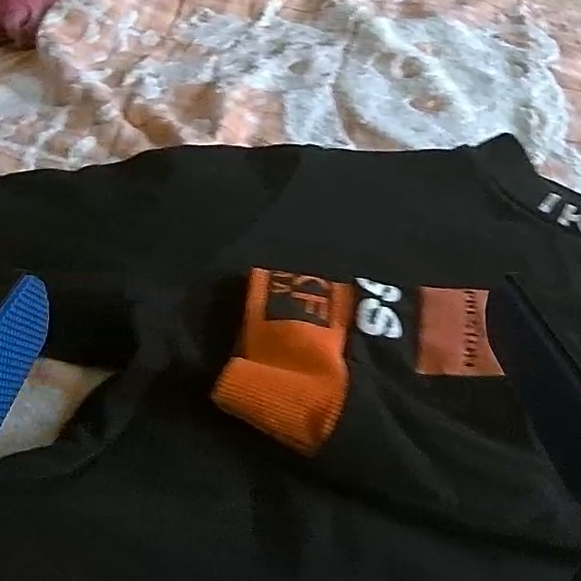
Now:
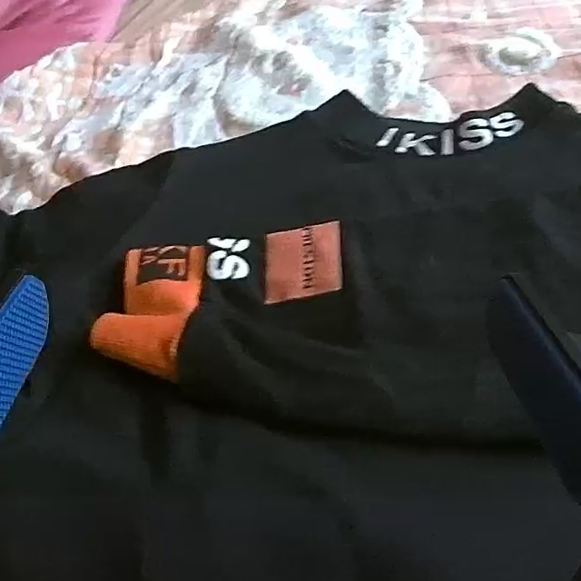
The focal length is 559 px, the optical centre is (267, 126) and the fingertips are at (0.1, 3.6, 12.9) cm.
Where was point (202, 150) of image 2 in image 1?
[335, 154]
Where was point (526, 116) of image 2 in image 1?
out of view
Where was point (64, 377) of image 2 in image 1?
[147, 414]
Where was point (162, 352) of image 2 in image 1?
[310, 425]
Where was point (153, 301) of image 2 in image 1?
[288, 348]
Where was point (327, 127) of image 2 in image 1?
[485, 171]
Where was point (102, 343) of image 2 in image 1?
[227, 398]
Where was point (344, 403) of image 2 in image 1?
[511, 512]
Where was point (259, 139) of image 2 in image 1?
[407, 162]
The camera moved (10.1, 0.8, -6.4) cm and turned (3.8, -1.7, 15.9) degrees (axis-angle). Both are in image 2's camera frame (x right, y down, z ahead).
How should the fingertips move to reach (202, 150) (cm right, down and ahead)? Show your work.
Same point in image 1: (335, 154)
Lens distortion: small
With the camera's turn undone = (335, 154) rotated by (-3.8, 1.7, -15.9) degrees = (362, 169)
Disparity in x = 362 - 202 = 160 px
Pixels from centre = 362 - 267 = 95 px
Depth = (focal length × move right - pixels from centre × move ahead) / disparity = (559 × 10.1 - 95 × (-6.4)) / 160 = (5645.9 - (-608)) / 160 = 6253.9 / 160 = 39.1 cm
Right of the camera = (x - centre x) × depth / focal length = (202 - 267) × 39.1 / 559 = -4.5 cm
Down from the camera = (y - centre y) × depth / focal length = (150 - 126) × 39.1 / 559 = 1.7 cm
Offset = (right, down, depth) - fingertips = (-4.5, 1.7, 39.1) - (0.1, 3.6, 12.9) = (-4.6, -1.9, 26.2) cm
Between the fingers? no
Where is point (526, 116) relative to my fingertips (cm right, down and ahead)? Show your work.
Same point in image 1: out of view, so can't triangulate
Depth by eye ≈ 31.5 cm
Right of the camera ≈ 15.9 cm
Down from the camera ≈ -0.6 cm
Offset = (right, down, depth) - fingertips = (15.9, -0.6, 31.5) - (0.1, 3.6, 12.9) = (15.8, -4.2, 18.6) cm
Between the fingers? no
